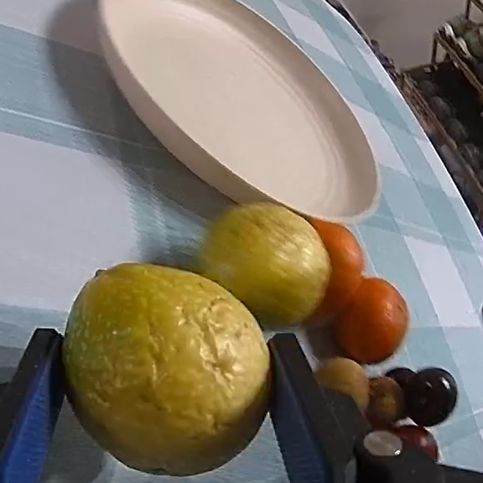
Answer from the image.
Question: Suppose a straight sweep across the picture passes the small brownish-yellow fruit @ x=339, y=374 and then the large yellow-green fruit @ x=167, y=363. Does it end on the right or left side?
Answer: left

Question: If a fog effect that thickens with distance were added to this image, which of the large yellow-green fruit @ x=167, y=363 or the small brownish-yellow fruit @ x=339, y=374 would look more washed out?
Answer: the small brownish-yellow fruit

Question: Viewed from the camera, which direction does the large yellow-green fruit @ x=167, y=363 move if it trades places with the small brownish-yellow fruit @ x=339, y=374: right or left?
Answer: right

